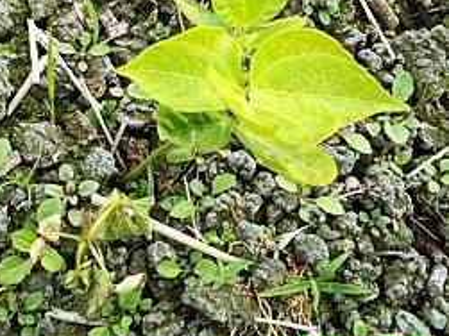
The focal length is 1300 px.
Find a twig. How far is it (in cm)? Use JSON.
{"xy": [176, 235], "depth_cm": 53.6}
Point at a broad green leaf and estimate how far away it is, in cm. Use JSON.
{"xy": [313, 84], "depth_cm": 44.9}
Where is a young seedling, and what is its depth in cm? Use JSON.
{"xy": [272, 81], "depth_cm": 45.6}
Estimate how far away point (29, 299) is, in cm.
52.5
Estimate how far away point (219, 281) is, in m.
0.529
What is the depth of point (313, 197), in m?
0.564
